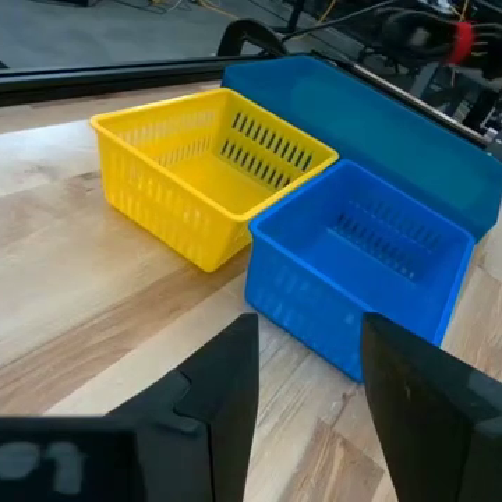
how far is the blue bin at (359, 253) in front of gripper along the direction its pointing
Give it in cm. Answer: It's 23.9cm.
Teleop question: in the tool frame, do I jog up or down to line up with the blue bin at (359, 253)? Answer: It's down.
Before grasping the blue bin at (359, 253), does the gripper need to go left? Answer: No
